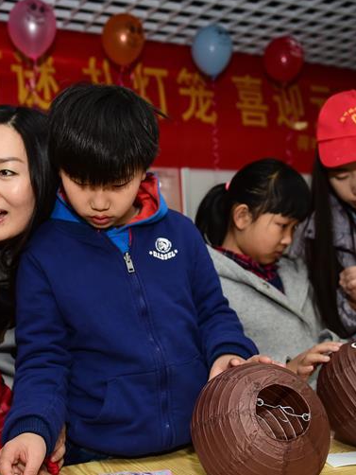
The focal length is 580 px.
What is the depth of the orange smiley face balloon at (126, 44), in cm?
372.5
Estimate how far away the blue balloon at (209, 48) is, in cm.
398.8
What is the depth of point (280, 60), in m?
4.156
